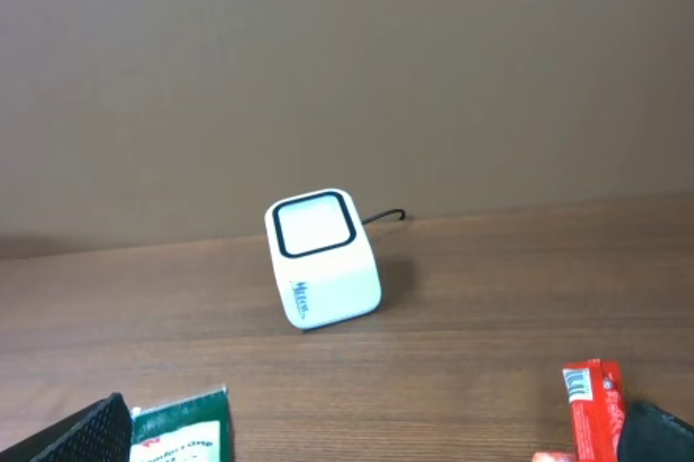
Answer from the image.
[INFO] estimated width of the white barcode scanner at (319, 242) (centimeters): 8.9
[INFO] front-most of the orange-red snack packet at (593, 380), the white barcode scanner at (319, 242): orange-red snack packet
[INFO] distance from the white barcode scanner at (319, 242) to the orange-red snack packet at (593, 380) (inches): 10.2
